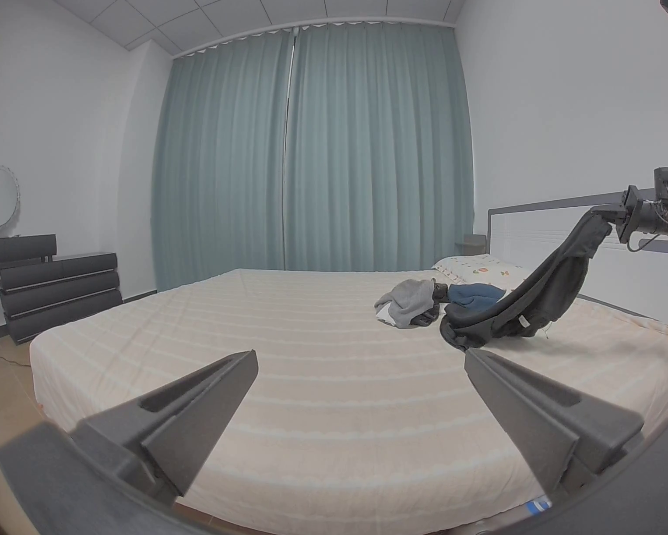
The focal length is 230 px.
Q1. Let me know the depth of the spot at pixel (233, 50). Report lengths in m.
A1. Roughly 1.73 metres.

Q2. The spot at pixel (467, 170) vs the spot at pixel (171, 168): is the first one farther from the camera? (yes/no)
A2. no

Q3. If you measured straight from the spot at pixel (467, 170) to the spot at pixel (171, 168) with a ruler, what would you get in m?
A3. Straight line: 2.97 metres.

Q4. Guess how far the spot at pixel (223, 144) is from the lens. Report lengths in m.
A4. It's about 1.90 metres away.

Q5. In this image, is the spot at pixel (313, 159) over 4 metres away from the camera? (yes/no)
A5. no

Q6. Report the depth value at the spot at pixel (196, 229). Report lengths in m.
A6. 2.09 metres.

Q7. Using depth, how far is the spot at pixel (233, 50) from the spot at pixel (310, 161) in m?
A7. About 1.70 metres.

